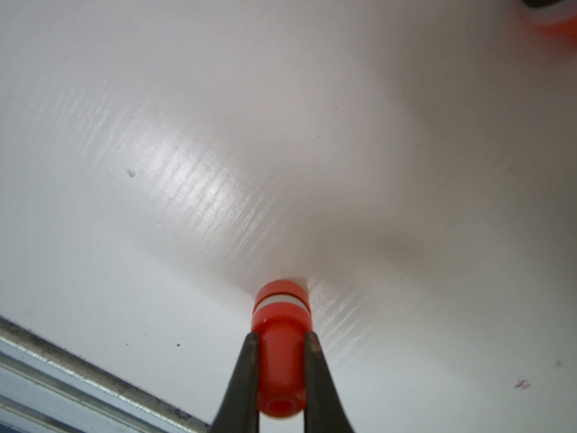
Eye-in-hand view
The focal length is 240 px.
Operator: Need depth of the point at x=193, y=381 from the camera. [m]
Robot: approx. 0.133m
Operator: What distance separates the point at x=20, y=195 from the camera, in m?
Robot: approx. 0.093m
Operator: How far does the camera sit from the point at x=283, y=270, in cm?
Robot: approx. 11.2cm
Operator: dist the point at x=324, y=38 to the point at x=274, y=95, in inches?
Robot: approx. 0.9in
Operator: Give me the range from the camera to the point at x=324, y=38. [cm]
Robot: approx. 8.2cm
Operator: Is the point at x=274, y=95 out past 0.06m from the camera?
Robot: yes
